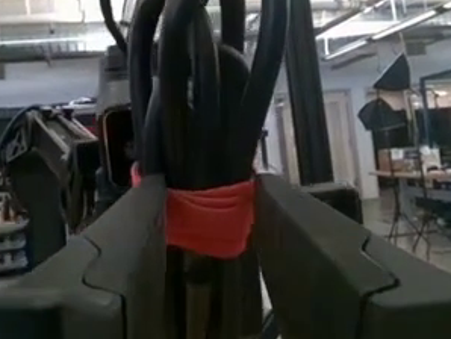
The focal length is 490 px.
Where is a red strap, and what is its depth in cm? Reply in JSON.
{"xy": [211, 214], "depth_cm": 10.7}
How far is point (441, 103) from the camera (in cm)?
494.3
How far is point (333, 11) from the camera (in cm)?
513.0
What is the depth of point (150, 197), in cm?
9.1
